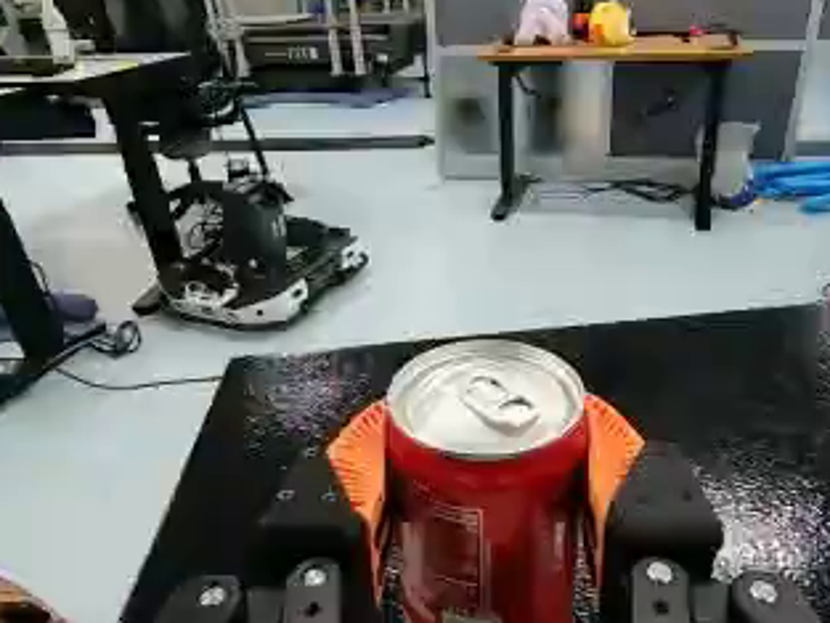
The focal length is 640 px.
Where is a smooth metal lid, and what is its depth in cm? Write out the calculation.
Pixel: (483, 401)
Edge pixels: (385, 398), (582, 398)
Size in the image = 582 - 385 = 197 px
True size: about 5.4 cm
Distance from the camera = focal length * true size / size in the image = 640 * 5.4 / 197 = 17.5 cm
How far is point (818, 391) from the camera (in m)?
0.361
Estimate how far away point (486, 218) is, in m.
2.912
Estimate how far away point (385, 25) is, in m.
5.254
